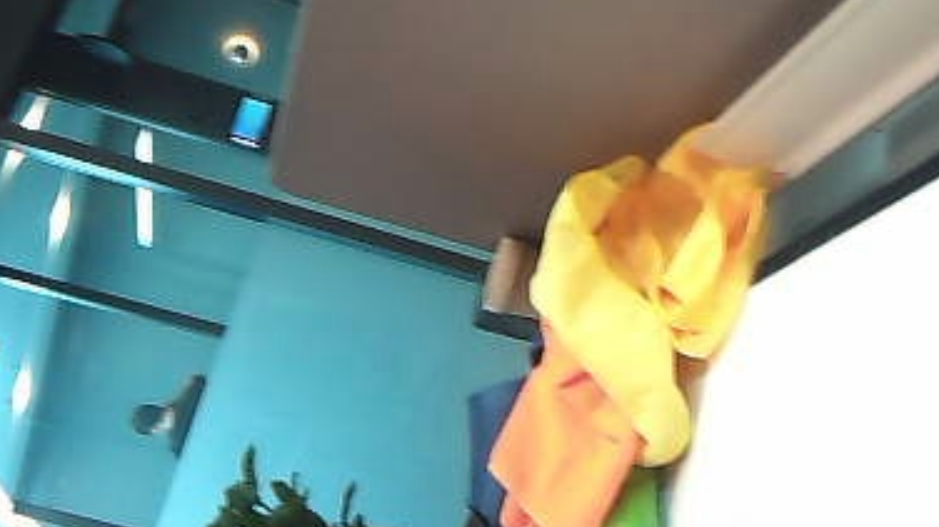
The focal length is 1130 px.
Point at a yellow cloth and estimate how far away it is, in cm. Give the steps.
Pixel: (648, 251)
Endpoints: (542, 249), (733, 324)
Size in the image = √((733 − 542)² + (324 − 249)²) = 205 px
Physical size ≈ 13.8 cm
Distance = focal length × physical size ÷ size in the image = 1130 × 13.8 ÷ 205 = 76.1 cm
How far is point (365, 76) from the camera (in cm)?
84.1
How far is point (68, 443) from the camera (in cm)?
416.9
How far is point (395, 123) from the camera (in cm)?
90.7
